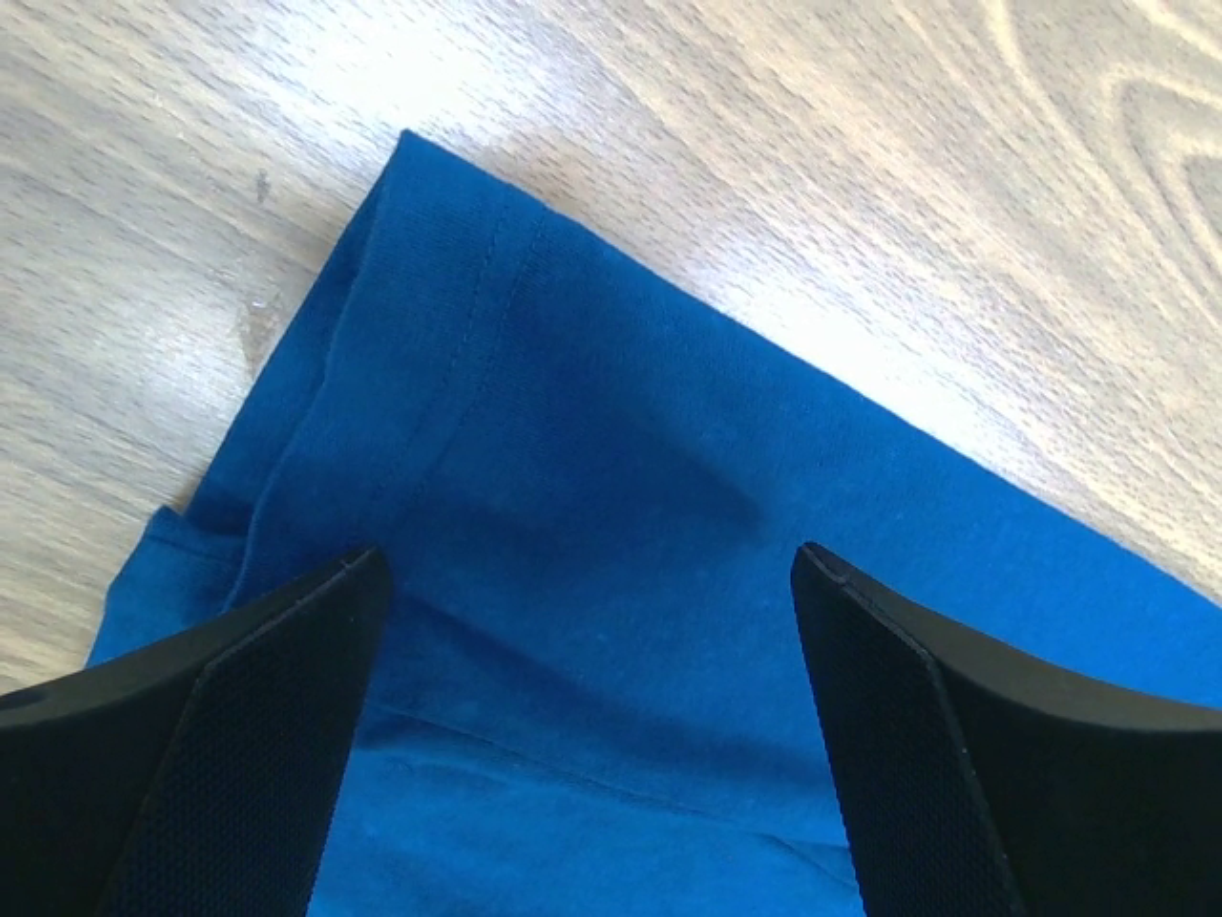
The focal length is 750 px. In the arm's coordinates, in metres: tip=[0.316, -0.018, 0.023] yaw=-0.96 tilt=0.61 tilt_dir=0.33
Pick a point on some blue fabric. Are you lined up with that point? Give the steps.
Blue fabric: pixel (587, 469)
Spot straight below the gripper: (577, 543)
Offset right in the picture ≈ 0.003 m
Offset up in the picture ≈ 0.016 m
Picture right, in the arm's axes = (cos(yaw), sin(yaw)) = (cos(-0.96), sin(-0.96)) = (0.574, -0.819)
Picture up, in the arm's axes = (-sin(yaw), cos(yaw)) = (0.819, 0.574)
Move = offset right * picture right + offset up * picture up = 0.003 * (0.574, -0.819) + 0.016 * (0.819, 0.574) = (0.015, 0.007) m
Target = tip + move = (0.316, -0.018) + (0.015, 0.007) = (0.331, -0.011) m
Distance to move = sqrt(0.015^2 + 0.007^2) = 0.017 m
Lined up (within 0.02 m)? 0.017 < 0.02, so yes
